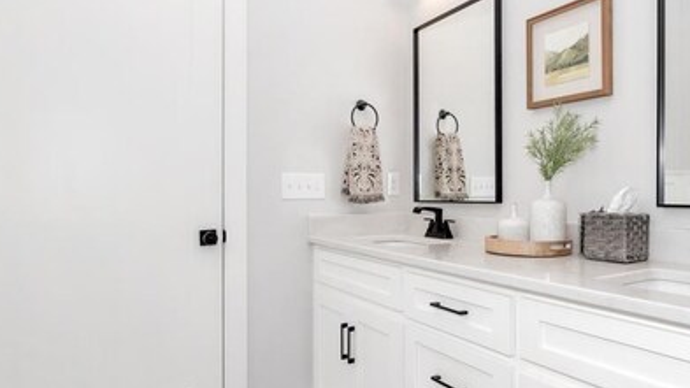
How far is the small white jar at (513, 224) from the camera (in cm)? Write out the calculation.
Endpoints: (513, 203), (514, 241)
Physical size ≈ 12.6 cm
Size in the image = √((514 - 513)² + (241 - 203)²) = 38 px
Focal length ≈ 510 px
Distance from the camera = focal length · physical size / size in the image = 510 · 12.6 / 38 = 169.1 cm
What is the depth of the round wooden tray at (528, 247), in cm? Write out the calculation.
Endpoints: (484, 244), (572, 251)
Physical size ≈ 27.5 cm
Size in the image = √((572 - 484)² + (251 - 244)²) = 88 px
Distance from the camera = focal length · physical size / size in the image = 510 · 27.5 / 88 = 159.4 cm
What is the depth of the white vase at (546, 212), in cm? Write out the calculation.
Endpoints: (548, 181), (548, 242)
Physical size ≈ 19.4 cm
Size in the image = 242 - 181 = 61 px
Distance from the camera = focal length · physical size / size in the image = 510 · 19.4 / 61 = 162.2 cm
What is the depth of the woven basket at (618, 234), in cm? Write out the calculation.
Endpoints: (578, 237), (649, 237)
Physical size ≈ 20.3 cm
Size in the image = 649 - 578 = 71 px
Distance from the camera = focal length · physical size / size in the image = 510 · 20.3 / 71 = 145.8 cm
